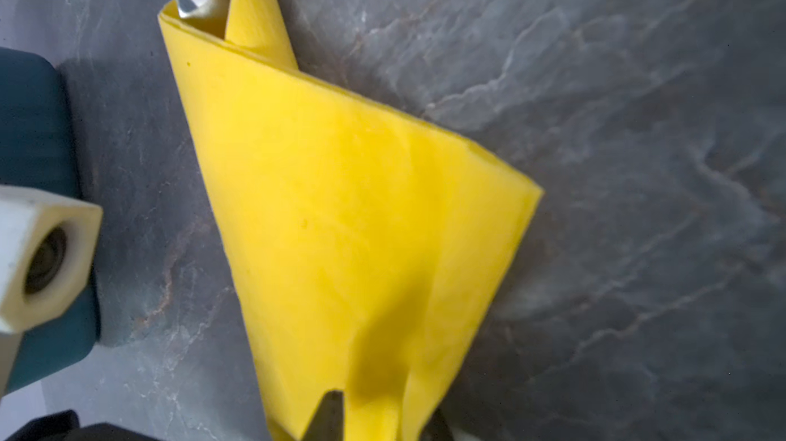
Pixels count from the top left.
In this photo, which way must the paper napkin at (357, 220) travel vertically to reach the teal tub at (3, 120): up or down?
up
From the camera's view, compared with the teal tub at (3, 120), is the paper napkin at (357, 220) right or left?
right
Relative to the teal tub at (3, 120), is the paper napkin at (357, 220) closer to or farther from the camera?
closer
